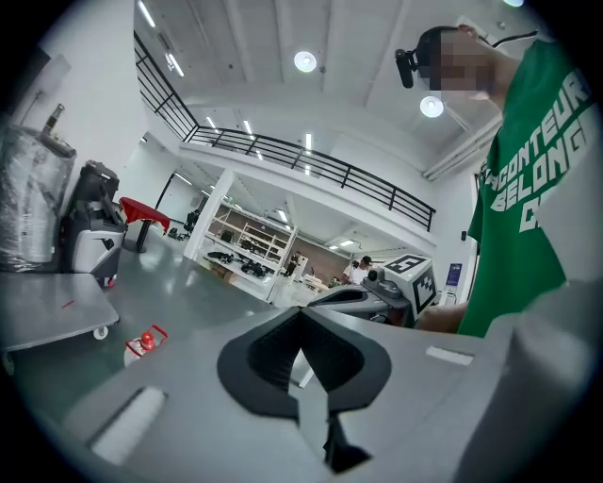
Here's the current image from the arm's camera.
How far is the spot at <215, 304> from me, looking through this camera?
1.78m
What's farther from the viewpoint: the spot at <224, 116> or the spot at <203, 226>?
the spot at <224, 116>
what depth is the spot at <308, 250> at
6.88m
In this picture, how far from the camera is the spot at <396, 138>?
3.16m
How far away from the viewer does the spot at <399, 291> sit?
0.17m
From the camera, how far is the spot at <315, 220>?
4.90m
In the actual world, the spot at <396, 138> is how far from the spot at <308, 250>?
5.62m
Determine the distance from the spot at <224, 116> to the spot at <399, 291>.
8.40m
